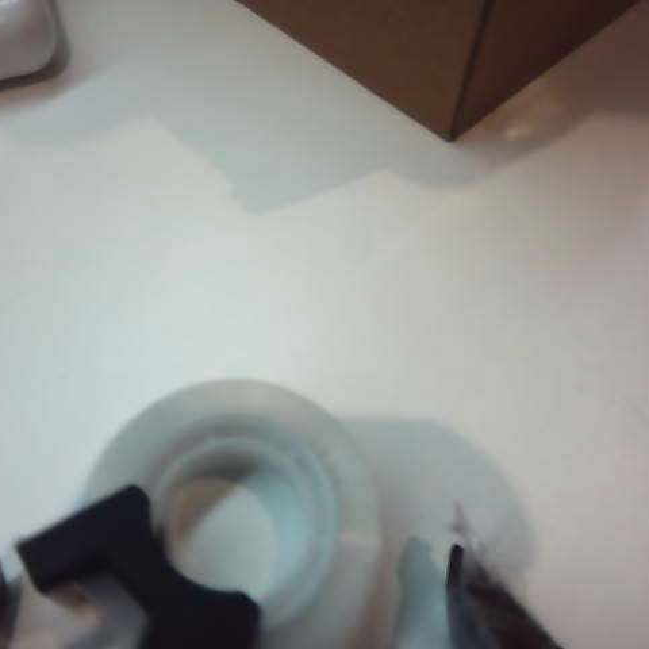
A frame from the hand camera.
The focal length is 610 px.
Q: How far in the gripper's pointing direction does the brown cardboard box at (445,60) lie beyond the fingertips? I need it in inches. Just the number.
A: 3.5
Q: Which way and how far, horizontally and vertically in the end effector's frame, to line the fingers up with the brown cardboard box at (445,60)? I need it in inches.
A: 1.8 to the right, then 2.5 up
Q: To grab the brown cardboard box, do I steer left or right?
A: right
